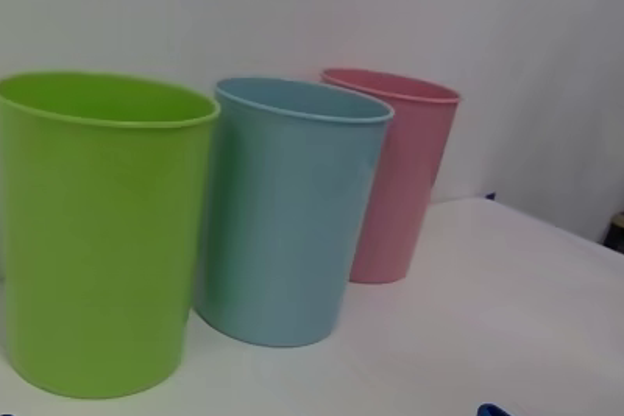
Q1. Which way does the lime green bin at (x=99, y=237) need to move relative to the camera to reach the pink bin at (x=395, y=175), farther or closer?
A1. Farther.

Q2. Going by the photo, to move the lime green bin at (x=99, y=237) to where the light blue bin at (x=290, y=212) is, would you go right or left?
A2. Right.

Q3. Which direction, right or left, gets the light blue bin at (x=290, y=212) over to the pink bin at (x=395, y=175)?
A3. Right.

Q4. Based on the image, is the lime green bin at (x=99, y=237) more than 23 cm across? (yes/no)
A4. No.

